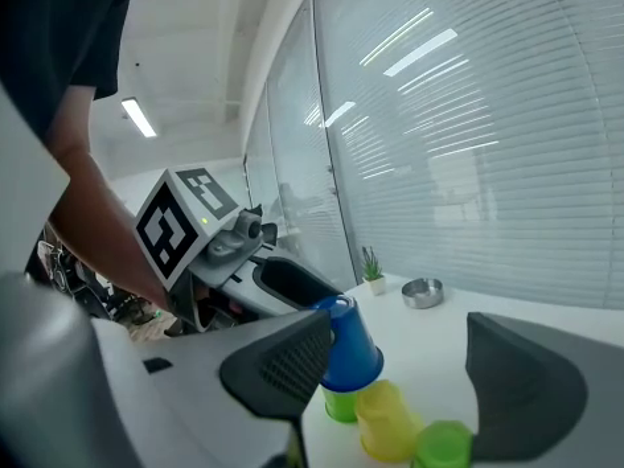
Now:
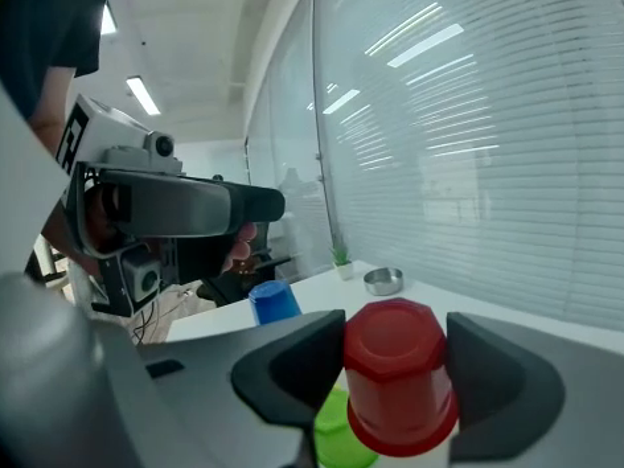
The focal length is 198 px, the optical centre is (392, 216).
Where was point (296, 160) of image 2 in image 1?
[297, 175]
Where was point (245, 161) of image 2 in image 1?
[244, 180]
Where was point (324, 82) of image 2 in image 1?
[328, 93]
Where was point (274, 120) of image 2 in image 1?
[273, 136]
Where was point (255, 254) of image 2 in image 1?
hidden
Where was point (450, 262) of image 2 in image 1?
[479, 266]
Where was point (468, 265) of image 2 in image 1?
[499, 266]
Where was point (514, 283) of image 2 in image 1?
[547, 280]
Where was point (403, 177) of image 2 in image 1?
[425, 184]
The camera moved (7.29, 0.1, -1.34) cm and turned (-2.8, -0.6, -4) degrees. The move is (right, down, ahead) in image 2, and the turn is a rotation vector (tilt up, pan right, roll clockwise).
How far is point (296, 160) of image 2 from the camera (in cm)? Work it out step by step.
Same point in image 1: (297, 175)
Lens distortion: too large to triangulate
Estimated depth ≈ 112.2 cm
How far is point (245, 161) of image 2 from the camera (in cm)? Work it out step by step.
Same point in image 1: (244, 180)
Lens distortion: too large to triangulate
Estimated depth ≈ 332.3 cm
